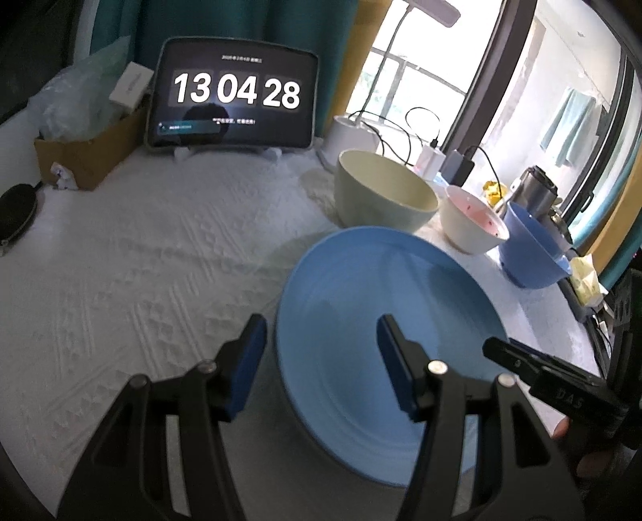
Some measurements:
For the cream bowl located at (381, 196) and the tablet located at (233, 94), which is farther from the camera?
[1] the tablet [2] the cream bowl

[1]

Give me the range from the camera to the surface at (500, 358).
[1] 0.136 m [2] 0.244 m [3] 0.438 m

[1]

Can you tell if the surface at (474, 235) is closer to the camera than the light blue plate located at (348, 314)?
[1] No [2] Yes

[1]

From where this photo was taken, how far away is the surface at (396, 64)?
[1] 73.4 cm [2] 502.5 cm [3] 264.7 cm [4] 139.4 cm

[4]

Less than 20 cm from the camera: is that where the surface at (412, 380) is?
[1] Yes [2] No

[1]

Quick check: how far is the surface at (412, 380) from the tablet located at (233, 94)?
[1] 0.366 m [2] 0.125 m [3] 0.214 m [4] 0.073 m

[1]

